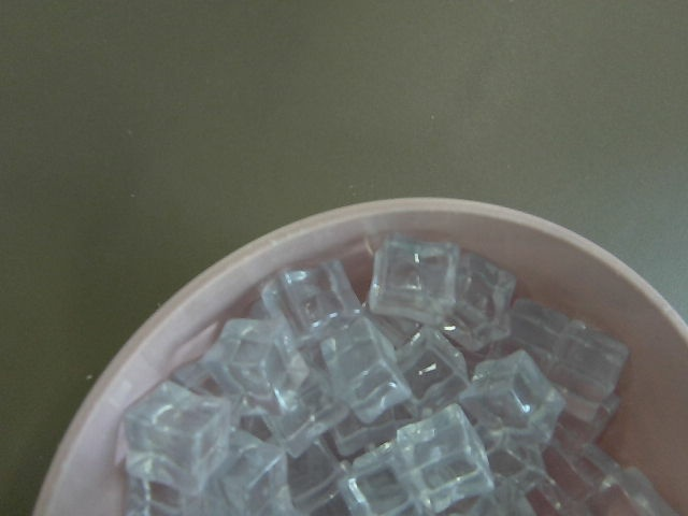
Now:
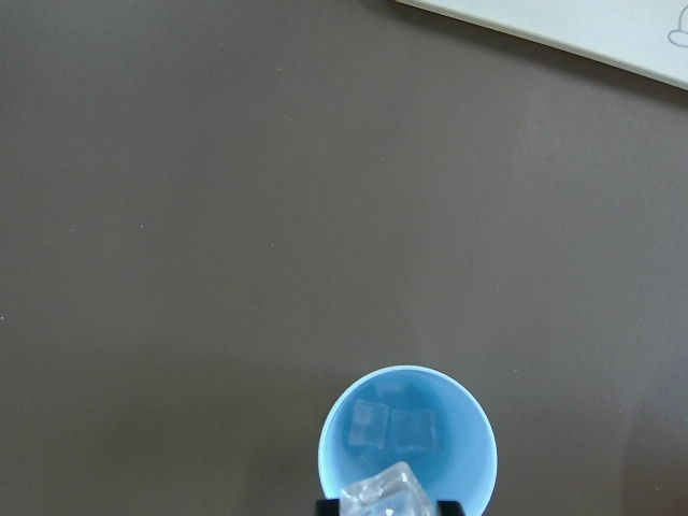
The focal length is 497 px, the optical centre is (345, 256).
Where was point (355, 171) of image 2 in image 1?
out of view
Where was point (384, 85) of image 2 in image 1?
out of view
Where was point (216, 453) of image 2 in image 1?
out of view
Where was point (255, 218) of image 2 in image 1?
out of view
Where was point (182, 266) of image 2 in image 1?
out of view
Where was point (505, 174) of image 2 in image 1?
out of view
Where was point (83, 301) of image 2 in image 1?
out of view
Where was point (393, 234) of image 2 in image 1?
out of view
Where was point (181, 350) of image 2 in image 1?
out of view
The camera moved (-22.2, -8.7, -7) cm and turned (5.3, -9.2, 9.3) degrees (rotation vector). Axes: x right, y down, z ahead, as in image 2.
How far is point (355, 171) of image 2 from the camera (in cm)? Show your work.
Match in image 1: out of view, so can't triangulate
Depth by eye: about 32.3 cm
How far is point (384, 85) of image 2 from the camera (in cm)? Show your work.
Match in image 1: out of view, so can't triangulate
Depth by eye: about 33.4 cm
